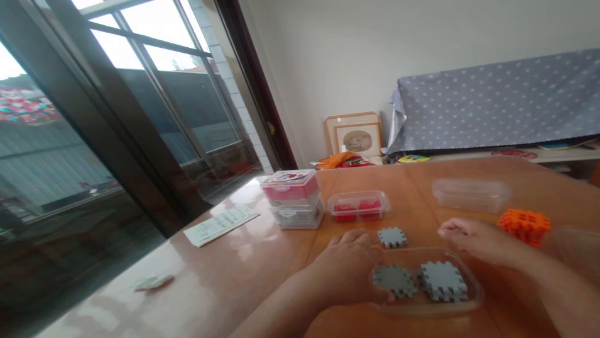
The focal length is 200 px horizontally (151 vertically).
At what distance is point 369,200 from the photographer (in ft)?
1.787

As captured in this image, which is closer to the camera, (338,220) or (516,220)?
(516,220)

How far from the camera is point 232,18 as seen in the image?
1.212 m

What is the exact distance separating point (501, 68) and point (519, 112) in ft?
1.330

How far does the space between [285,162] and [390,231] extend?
137.3 cm

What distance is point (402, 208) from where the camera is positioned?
0.540 metres

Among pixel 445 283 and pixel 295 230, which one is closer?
pixel 445 283

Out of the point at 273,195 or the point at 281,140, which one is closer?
the point at 273,195

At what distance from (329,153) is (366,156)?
399 millimetres

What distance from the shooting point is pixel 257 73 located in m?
1.397

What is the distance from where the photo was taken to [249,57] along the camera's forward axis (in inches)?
52.23

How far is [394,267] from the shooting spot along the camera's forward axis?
349mm

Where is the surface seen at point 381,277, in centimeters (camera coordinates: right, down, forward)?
(13.7, 23.6, 33.3)

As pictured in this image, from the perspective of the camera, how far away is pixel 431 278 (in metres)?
0.298

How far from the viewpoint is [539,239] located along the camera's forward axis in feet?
0.978

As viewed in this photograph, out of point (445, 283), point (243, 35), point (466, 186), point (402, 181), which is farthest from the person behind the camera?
point (243, 35)

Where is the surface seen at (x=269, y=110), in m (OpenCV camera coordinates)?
(-0.220, -0.586, 1.539)

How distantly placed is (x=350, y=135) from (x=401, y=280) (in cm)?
146.3

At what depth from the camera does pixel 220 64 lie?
4.901 ft

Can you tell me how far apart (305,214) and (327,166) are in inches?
40.65

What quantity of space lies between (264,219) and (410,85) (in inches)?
50.29

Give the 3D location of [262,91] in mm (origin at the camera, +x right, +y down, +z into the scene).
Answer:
(-256, -743, 1464)

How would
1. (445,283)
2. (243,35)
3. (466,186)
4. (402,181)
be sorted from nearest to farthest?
1. (445,283)
2. (466,186)
3. (402,181)
4. (243,35)
